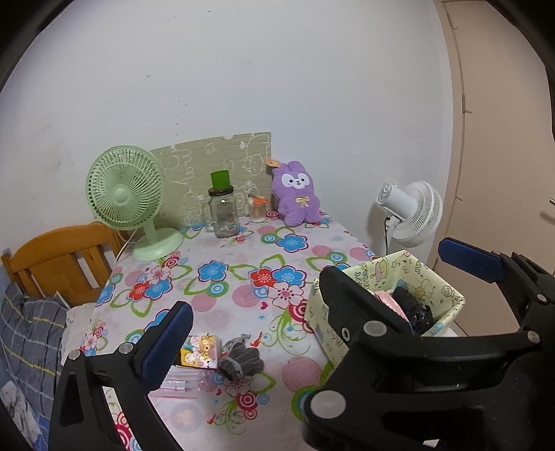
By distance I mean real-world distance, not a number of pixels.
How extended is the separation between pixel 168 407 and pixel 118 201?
0.428 m

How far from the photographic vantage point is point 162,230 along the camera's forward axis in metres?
0.630

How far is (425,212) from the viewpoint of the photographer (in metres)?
0.664

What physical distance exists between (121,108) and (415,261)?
0.874 metres

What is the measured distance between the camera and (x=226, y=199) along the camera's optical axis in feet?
1.859

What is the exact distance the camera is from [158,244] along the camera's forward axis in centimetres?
55.6

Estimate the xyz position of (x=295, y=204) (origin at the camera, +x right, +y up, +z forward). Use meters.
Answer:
(0.046, 0.115, 0.635)

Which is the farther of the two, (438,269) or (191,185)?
(438,269)

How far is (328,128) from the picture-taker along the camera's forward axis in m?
0.684

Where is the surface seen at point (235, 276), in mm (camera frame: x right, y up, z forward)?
(-98, -75, 458)

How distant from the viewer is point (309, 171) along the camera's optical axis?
74.9 centimetres

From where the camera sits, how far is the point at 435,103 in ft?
2.350

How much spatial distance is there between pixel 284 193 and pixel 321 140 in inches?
10.37

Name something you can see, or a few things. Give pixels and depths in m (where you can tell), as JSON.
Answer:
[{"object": "flowered tablecloth", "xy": [242, 271], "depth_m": 0.473}, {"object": "wooden bed headboard", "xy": [59, 260]}, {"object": "green cup", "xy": [221, 180], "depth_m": 0.546}, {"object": "colourful card pack", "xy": [199, 350], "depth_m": 0.263}, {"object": "purple plush bunny", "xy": [296, 194], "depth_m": 0.638}, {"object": "green desk fan", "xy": [126, 198], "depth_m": 0.389}]

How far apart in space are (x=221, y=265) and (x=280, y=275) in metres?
0.148

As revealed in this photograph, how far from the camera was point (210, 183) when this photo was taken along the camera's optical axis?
0.663 metres

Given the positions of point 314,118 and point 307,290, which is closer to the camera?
point 307,290

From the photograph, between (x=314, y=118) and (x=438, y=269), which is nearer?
(x=314, y=118)
